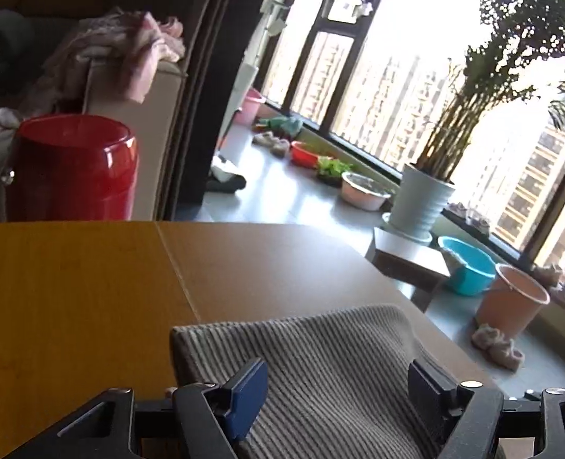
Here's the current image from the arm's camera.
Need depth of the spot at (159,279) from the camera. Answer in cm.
35.3

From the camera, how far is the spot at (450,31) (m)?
2.175

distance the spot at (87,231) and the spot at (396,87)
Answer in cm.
265.1

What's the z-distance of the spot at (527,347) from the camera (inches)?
58.1

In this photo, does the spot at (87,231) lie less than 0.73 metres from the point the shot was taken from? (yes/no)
Yes

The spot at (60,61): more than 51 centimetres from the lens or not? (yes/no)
Yes

